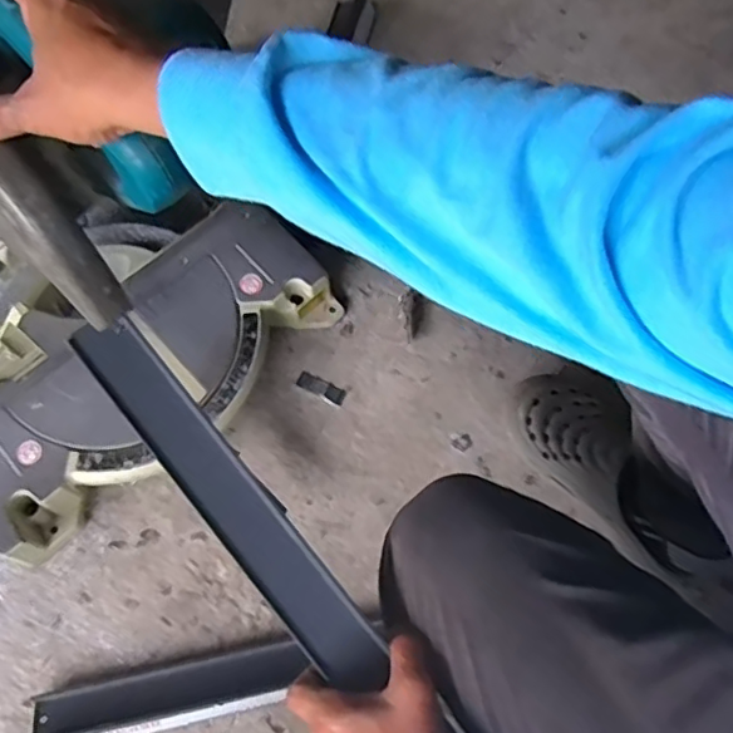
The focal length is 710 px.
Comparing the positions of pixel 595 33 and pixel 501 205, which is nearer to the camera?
pixel 501 205

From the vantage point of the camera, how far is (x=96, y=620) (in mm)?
765

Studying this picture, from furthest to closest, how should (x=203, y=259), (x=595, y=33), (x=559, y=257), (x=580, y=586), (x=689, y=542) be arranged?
1. (x=595, y=33)
2. (x=203, y=259)
3. (x=689, y=542)
4. (x=580, y=586)
5. (x=559, y=257)

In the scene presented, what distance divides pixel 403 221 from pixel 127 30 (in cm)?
20.9

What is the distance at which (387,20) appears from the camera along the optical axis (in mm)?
1098

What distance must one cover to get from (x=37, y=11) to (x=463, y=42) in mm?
841

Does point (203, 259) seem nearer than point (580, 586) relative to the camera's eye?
No

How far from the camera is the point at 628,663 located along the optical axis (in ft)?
1.479

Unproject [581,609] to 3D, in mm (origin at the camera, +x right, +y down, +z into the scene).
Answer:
(145, 163, 479)

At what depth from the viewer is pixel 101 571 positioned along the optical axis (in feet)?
2.573

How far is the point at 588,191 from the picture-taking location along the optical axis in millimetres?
244

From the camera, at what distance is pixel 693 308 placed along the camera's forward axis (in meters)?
0.225

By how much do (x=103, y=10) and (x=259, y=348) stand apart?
45.3 centimetres

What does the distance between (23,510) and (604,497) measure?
2.023ft

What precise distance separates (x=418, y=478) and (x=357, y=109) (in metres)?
0.592

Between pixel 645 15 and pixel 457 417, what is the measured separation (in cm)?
75.0

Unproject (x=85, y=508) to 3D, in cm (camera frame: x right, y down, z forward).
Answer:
(-31.5, 16.0, 80.0)

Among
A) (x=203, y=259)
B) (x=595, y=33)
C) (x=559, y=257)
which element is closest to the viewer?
(x=559, y=257)

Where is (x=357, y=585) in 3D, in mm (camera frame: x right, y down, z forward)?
(-10, 243, 789)

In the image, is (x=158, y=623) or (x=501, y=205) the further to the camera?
(x=158, y=623)

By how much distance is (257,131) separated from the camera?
0.316 metres

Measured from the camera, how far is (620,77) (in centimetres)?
107.6

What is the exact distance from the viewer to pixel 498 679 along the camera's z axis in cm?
48.9
